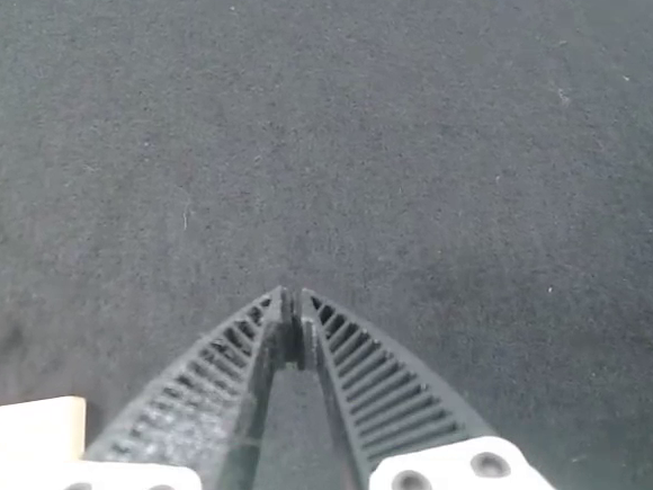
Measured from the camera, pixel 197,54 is 9 inches away.
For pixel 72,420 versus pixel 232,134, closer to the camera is pixel 72,420.
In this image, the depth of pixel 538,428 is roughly 7 inches.
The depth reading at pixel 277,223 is 8 inches.
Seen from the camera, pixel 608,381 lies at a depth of 7 inches.
